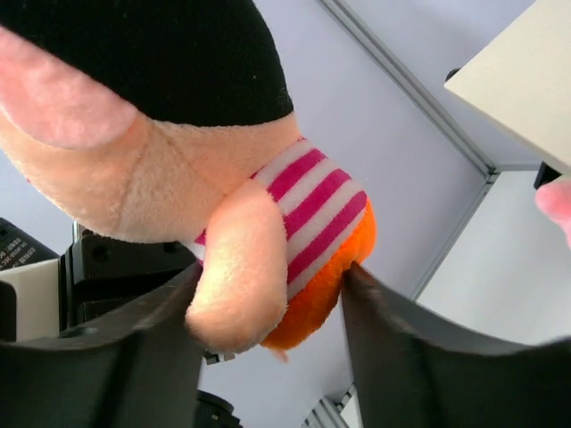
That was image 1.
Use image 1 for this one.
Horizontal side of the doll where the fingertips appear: right
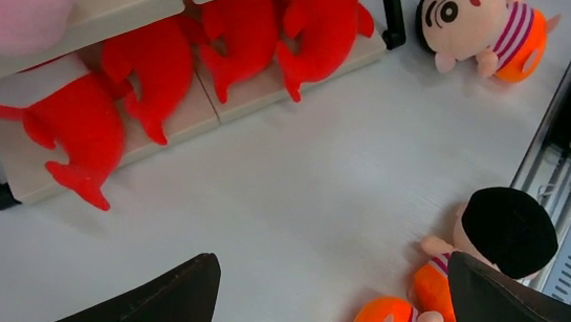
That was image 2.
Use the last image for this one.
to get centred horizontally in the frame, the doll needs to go left.
